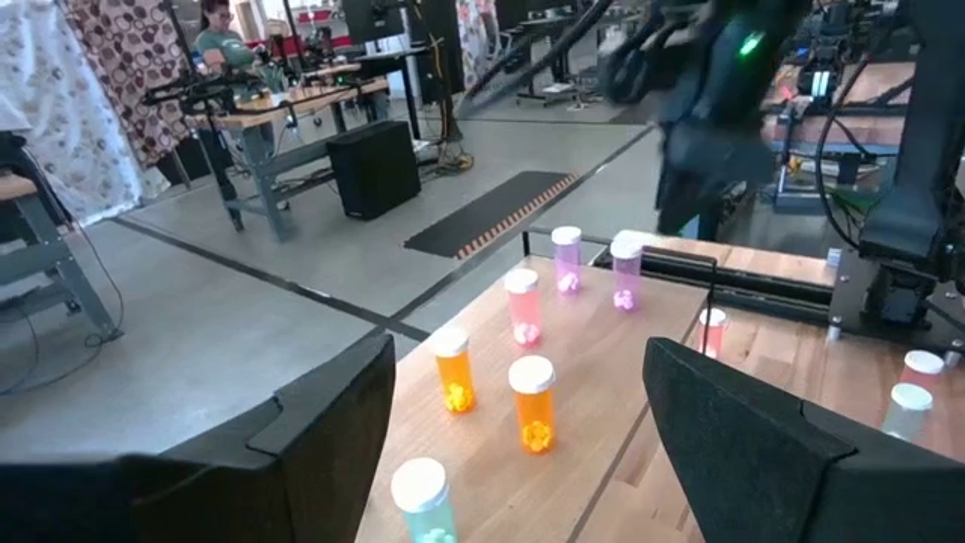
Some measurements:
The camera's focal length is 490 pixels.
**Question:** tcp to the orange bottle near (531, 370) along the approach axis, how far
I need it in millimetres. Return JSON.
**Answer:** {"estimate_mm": 159}

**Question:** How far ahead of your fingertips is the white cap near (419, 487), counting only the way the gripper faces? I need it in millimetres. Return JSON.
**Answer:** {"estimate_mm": 87}

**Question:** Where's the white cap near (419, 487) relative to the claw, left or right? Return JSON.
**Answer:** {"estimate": "left"}

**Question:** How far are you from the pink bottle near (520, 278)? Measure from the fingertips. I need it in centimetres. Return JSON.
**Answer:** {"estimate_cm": 28.8}

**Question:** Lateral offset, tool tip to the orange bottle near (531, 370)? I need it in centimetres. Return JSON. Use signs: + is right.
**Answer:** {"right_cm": 1.7}

